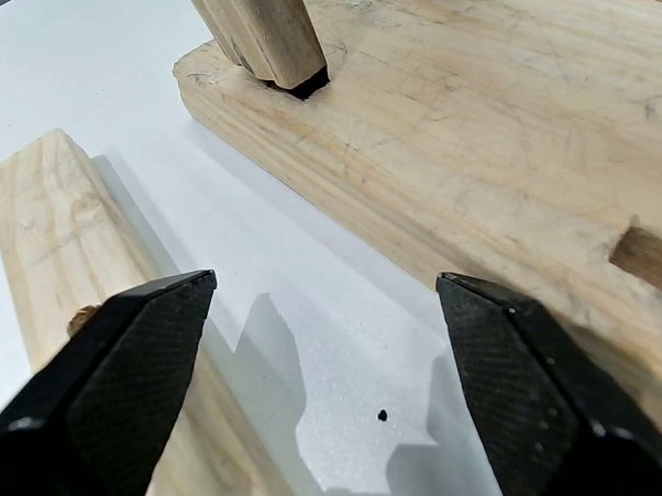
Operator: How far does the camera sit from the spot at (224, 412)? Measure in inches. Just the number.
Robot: 3.2
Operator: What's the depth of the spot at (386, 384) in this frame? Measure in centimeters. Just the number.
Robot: 9.6
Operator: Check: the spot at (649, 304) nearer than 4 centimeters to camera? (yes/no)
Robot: no
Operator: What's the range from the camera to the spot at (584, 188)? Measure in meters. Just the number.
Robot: 0.089
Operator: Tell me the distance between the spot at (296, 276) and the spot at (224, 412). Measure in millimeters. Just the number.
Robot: 51
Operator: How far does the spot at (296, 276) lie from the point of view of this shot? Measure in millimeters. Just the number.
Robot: 119
